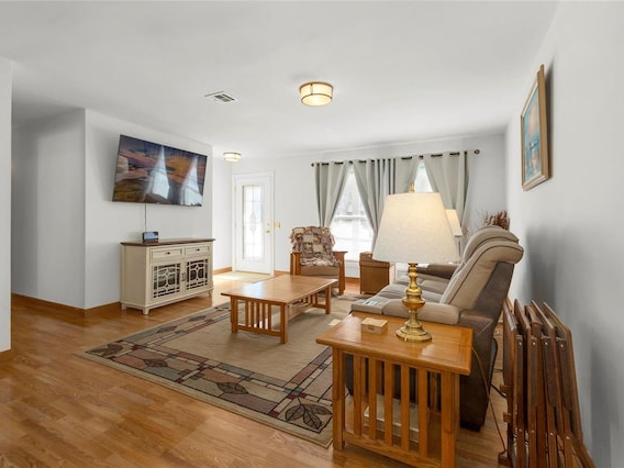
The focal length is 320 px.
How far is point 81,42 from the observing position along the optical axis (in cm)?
224

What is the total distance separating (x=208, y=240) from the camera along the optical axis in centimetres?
458

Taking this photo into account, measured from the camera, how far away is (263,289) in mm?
3312

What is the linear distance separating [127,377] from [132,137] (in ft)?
9.64

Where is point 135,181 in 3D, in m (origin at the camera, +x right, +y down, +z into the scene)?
(-2.24, -0.66, 4.02)

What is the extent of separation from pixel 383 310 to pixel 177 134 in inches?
164

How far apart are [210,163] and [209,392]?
13.6 feet

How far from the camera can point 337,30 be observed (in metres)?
2.13

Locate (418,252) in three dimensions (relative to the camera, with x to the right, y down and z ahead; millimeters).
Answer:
(446, 76, 1376)

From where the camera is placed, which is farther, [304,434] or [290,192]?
[290,192]

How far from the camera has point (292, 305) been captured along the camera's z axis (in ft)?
11.9

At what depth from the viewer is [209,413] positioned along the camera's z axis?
6.12ft

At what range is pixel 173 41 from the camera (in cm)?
223

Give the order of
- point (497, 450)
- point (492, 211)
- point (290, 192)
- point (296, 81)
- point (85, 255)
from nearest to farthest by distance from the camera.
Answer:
point (497, 450) → point (296, 81) → point (85, 255) → point (492, 211) → point (290, 192)

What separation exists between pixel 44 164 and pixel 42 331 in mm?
2142

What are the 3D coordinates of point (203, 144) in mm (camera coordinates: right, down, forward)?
(-1791, -1480, 5265)

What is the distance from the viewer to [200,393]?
206cm

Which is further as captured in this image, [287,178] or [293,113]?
[287,178]

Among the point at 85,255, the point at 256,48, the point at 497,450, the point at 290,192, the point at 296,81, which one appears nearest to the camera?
the point at 497,450

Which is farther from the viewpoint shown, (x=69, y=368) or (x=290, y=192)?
(x=290, y=192)

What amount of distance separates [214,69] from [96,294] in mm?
2926

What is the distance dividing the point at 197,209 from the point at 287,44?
3.46 m

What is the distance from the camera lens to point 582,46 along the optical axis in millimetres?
1565
